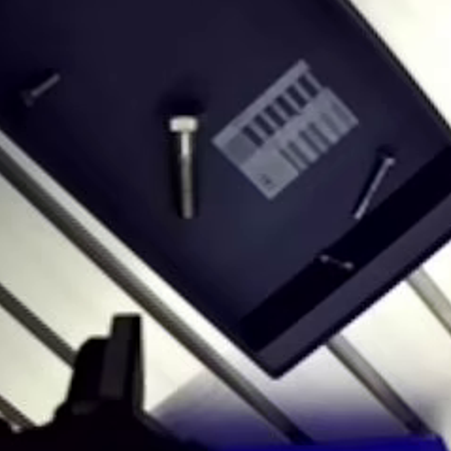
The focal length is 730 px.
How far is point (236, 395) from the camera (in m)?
0.354
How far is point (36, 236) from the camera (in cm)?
32.2
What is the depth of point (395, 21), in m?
0.278
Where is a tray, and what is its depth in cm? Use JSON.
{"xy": [85, 2], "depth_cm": 27.3}
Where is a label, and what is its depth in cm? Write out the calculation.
Location: (285, 129)
Edges: (241, 172), (331, 89)
Size in the image = sqrt((331 - 241)^2 + (172 - 89)^2) = 122 px
Actual size: about 5.1 cm
Depth = focal length * actual size / size in the image = 730 * 5.1 / 122 = 30.5 cm
